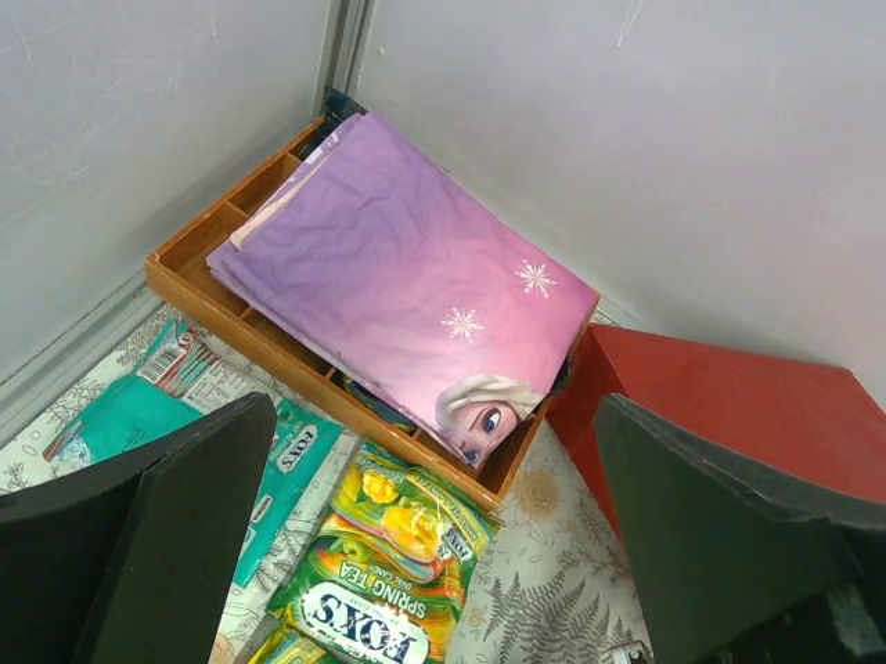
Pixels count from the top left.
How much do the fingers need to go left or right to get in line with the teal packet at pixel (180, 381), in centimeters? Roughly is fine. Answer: My estimate is 20 cm left.
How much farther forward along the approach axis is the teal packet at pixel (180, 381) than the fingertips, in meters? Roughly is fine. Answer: Close to 0.16 m.
